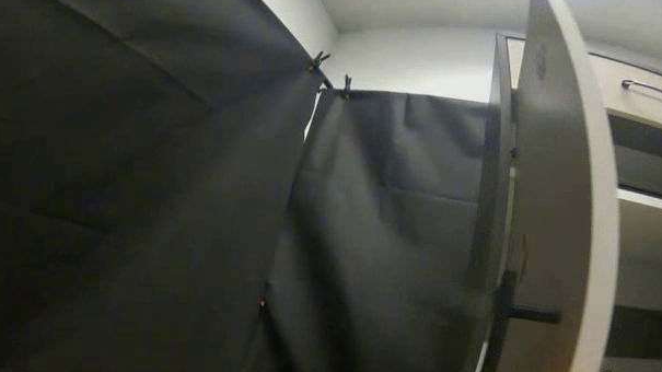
Question: Given 200 centimetres, is point <448, 162> nearer the camera than that? (Y/N)
Answer: Y

Question: What's the 3D distance point <107, 229> to point <338, 213>? (Unit: cm)
Answer: 59.0

Question: If you measured straight from point <425, 189> to point <448, 162> with a ruler, what would you get? (Unit: cm)
Answer: 11.8

Question: Estimate the camera's range to point <407, 197>. (Unit: cm)
Answer: 91.4

Question: Point <338, 213> vs point <188, 352>: is the first one nearer the camera? (Y/N)
Answer: N

Question: In terms of depth, which comes first from the camera: point <425, 189> or point <174, 158>?
Answer: point <174, 158>

